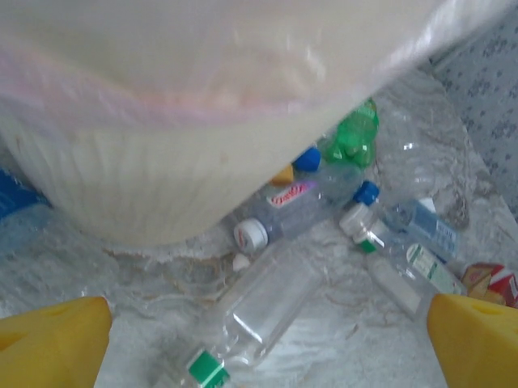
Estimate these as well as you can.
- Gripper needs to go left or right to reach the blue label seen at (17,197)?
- The blue label seen at (17,197)? left.
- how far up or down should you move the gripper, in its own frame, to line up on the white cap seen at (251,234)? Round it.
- Move 0.09 meters down.
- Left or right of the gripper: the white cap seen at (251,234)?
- The white cap seen at (251,234)? left.
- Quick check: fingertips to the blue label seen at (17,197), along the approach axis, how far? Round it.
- Approx. 0.12 meters.
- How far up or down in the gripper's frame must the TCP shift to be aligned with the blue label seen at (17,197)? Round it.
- Move the gripper 0.02 meters down.
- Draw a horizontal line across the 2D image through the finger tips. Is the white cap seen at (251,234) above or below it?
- The white cap seen at (251,234) appears above the finger tips in the 2D image.
